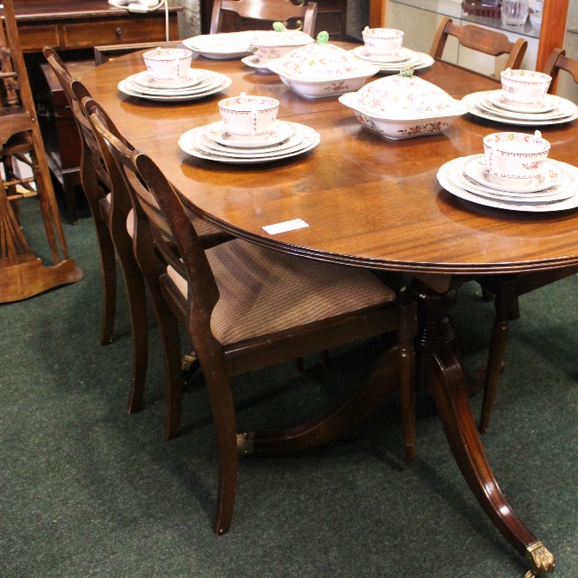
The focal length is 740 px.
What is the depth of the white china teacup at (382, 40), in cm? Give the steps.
Opposite edges: (361, 34), (403, 34)
True span ≈ 12.1 cm
Apparent span = 403 − 361 = 42 px
Distance = focal length × true span ÷ apparent span = 740 × 12.1 ÷ 42 = 213.2 cm
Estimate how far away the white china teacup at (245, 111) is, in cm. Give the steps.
Opposite edges: (218, 106), (279, 106)
True span ≈ 12.1 cm
Apparent span = 279 − 218 = 61 px
Distance = focal length × true span ÷ apparent span = 740 × 12.1 ÷ 61 = 146.8 cm
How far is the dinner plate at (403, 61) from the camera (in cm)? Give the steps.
Opposite edges: (367, 61), (431, 56)
True span ≈ 18.7 cm
Apparent span = √((431 − 367)² + (61 − 56)²) = 64 px
Distance = focal length × true span ÷ apparent span = 740 × 18.7 ÷ 64 = 216.2 cm
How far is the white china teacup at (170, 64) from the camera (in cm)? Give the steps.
Opposite edges: (143, 59), (192, 59)
True span ≈ 12.3 cm
Apparent span = 192 − 143 = 49 px
Distance = focal length × true span ÷ apparent span = 740 × 12.3 ÷ 49 = 185.8 cm
